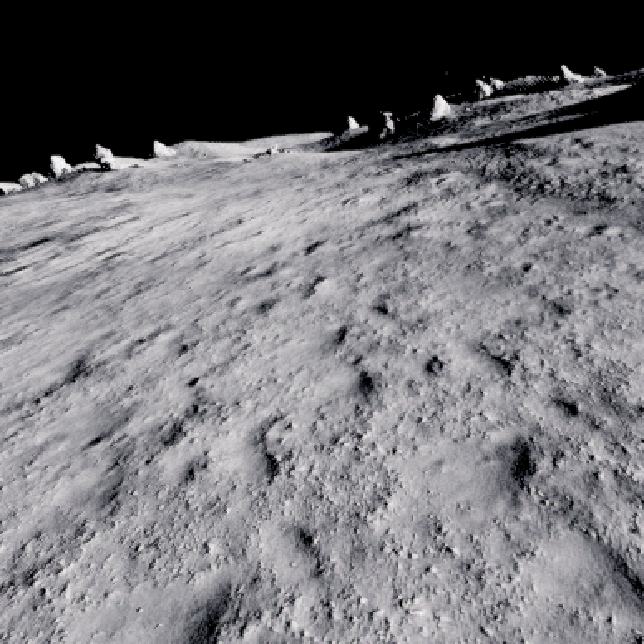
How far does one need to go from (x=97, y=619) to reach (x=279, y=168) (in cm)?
3321

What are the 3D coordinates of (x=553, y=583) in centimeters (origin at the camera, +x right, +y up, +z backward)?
(215, -247, -531)

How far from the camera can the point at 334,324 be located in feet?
35.1

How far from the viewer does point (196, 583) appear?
216 inches

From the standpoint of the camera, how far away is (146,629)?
198 inches

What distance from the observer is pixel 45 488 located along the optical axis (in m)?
6.97

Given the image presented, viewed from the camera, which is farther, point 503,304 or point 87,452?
point 503,304

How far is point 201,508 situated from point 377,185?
18.2 m

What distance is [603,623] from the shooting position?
16.2 ft

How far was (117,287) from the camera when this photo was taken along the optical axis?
1414cm

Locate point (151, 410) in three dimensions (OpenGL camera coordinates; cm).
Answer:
(-284, -147, -850)

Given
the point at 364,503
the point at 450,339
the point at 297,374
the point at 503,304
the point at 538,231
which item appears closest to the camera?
the point at 364,503

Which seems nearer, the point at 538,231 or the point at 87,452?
the point at 87,452

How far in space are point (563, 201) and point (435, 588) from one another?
13.7m

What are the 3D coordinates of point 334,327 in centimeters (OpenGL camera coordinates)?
(19, -12, -1056)

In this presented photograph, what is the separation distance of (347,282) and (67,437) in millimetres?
7025

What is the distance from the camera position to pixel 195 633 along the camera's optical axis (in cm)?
499

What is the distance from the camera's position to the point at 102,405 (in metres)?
8.76

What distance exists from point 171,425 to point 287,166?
30135mm

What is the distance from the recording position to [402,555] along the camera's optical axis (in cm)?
568

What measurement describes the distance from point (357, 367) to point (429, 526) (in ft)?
11.5

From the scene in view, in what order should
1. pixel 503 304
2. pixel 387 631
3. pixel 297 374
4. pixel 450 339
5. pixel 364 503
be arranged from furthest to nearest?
pixel 503 304 > pixel 450 339 > pixel 297 374 > pixel 364 503 > pixel 387 631

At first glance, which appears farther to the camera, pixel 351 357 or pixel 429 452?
pixel 351 357
